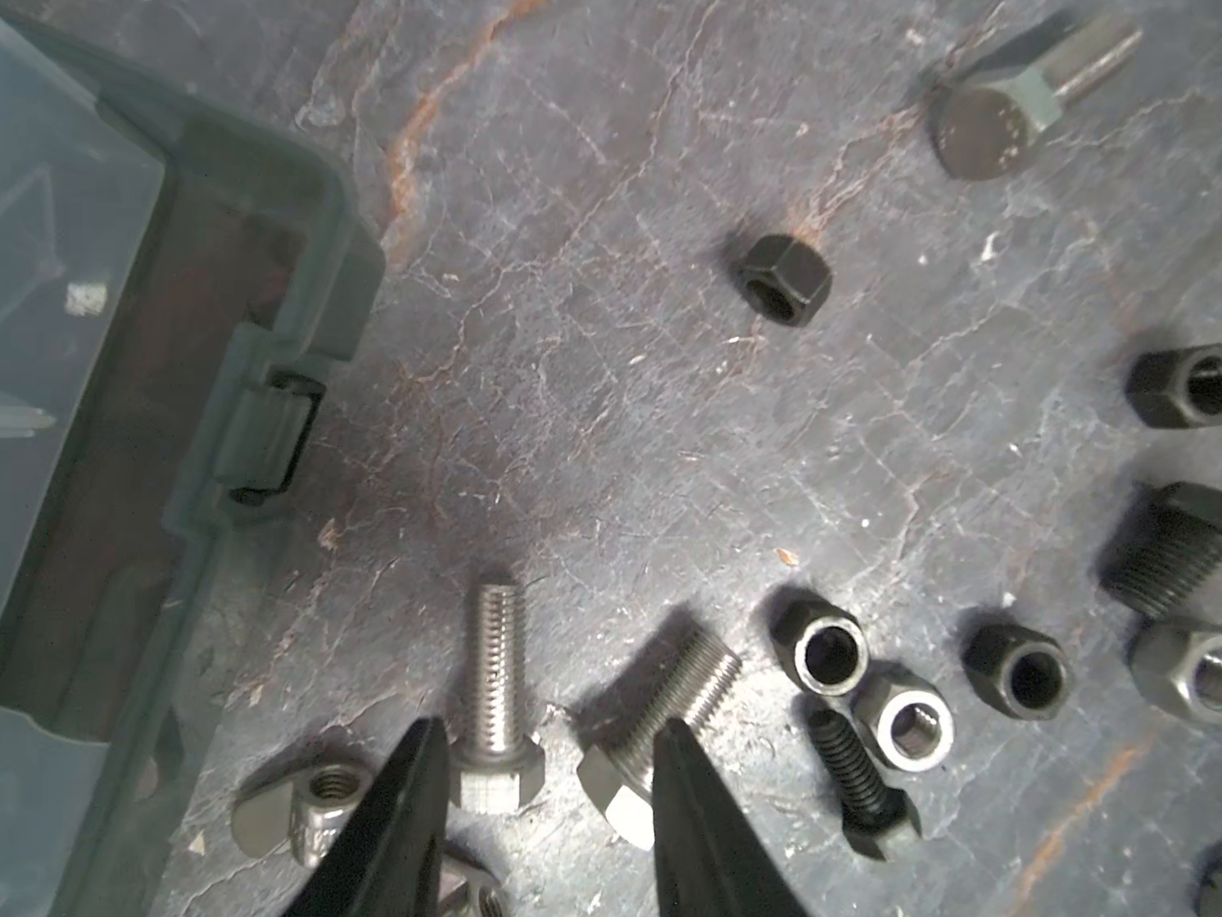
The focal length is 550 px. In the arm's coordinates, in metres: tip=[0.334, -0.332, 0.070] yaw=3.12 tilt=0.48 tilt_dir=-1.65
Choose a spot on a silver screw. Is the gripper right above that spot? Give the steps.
Silver screw: pixel (496, 689)
Spot straight below the gripper: (533, 635)
Offset right in the picture ≈ -0.010 m
Offset up in the picture ≈ -0.009 m
Picture right, in the arm's axes = (cos(yaw), sin(yaw)) = (cos(3.12), sin(3.12)) = (-1.000, 0.022)
Picture up, in the arm's axes = (-sin(yaw), cos(yaw)) = (-0.022, -1.000)
Move = offset right × picture right + offset up × picture up = -0.010 × (-1.000, 0.022) + (-0.009) × (-0.022, -1.000) = (0.010, 0.009) m
Goal = tip + move = (0.334, -0.332) + (0.010, 0.009) = (0.344, -0.323) m
Length of the move = √(0.010² + 0.009²) = 0.013 m
Lined up (within 0.02 m)? 0.013 < 0.02, so yes
